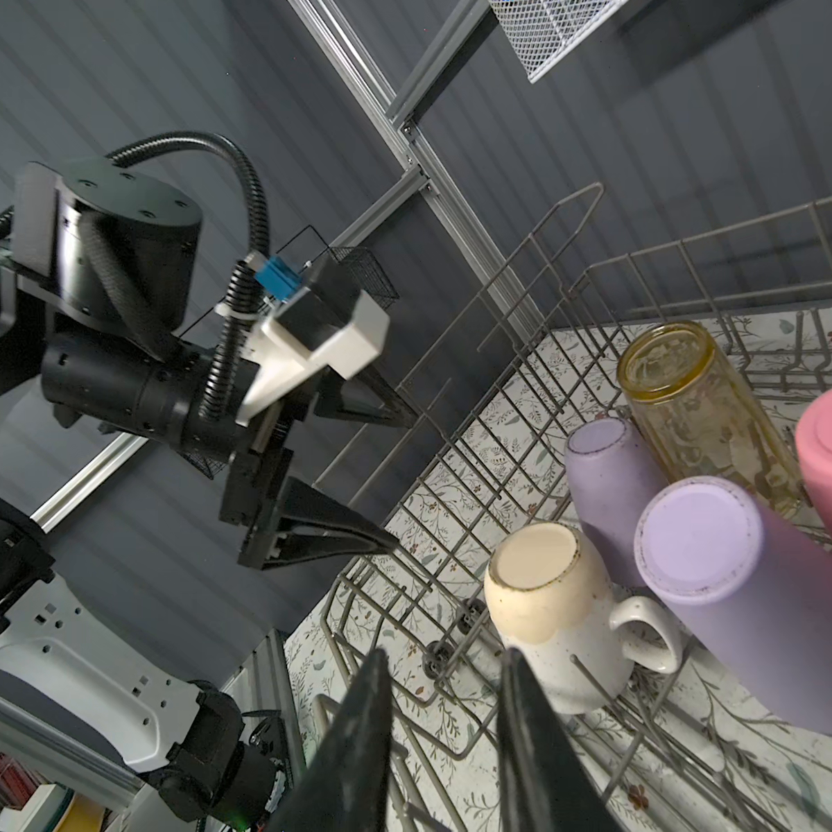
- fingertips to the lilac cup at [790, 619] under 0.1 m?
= no
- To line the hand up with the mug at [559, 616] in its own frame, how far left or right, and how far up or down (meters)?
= right by 0.075, down by 0.158
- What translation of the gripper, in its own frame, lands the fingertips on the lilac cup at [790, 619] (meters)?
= right by 0.150, down by 0.079, forward by 0.076
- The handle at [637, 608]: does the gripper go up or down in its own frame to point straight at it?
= down
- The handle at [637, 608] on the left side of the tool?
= no
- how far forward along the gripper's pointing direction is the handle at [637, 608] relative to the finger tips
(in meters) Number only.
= 0.149
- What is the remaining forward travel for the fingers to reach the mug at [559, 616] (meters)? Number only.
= 0.145
